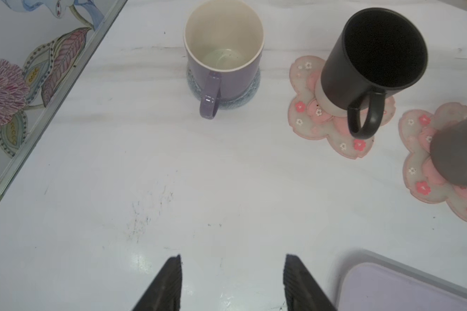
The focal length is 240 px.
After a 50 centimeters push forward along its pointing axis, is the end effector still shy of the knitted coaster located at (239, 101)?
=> no
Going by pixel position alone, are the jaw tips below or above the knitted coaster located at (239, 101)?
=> below
